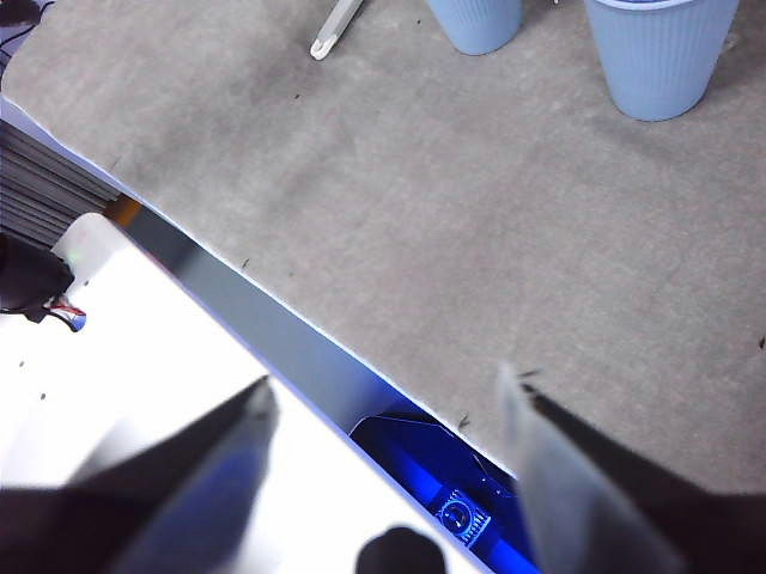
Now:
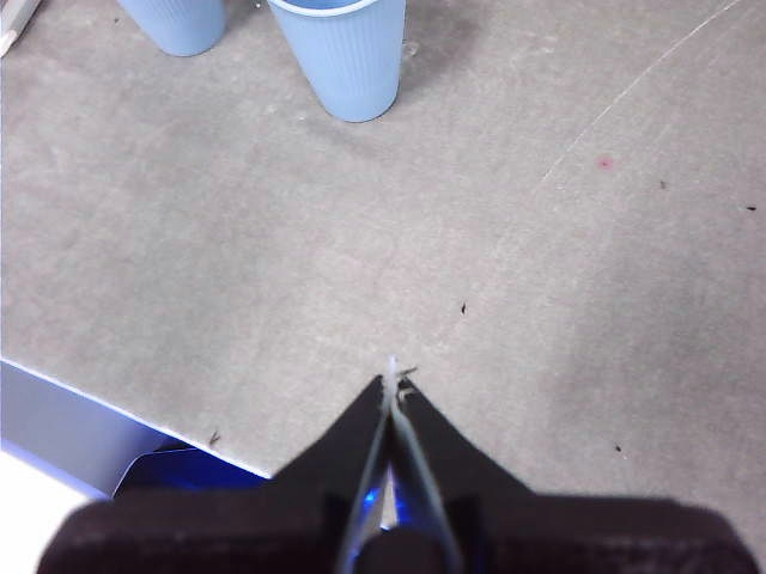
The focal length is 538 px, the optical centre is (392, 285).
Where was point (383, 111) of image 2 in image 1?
[685, 110]
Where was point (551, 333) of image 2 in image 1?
out of view
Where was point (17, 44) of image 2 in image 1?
[336, 47]
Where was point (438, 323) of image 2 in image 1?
[726, 354]
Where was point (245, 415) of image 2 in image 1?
[495, 407]
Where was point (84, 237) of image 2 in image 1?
[372, 219]
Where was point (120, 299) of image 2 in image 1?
[395, 278]
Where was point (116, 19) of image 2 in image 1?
[419, 21]
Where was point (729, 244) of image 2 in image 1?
out of view
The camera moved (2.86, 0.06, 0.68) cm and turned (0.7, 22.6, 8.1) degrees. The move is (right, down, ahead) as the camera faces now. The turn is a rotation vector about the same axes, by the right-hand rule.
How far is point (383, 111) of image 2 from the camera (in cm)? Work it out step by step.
In image 1: (685, 110)
Lens distortion: small
Without the rotation = (685, 110) rotated by (-0.7, -22.6, -8.1) degrees = (425, 115)
Parallax in x = 425 − 383 = 42 px
Pixels from centre = 425 − 392 = 33 px
Depth = (focal length × move right − pixels from centre × move ahead) ÷ parallax = (538 × 2.86 − 33 × 0.68) ÷ 42 = (1538.68 − 22.44) ÷ 42 = 1516.24 ÷ 42 = 36.1 cm
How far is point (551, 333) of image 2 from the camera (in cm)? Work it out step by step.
In image 1: out of view, so can't triangulate
Estimated depth ≈ 31.5 cm
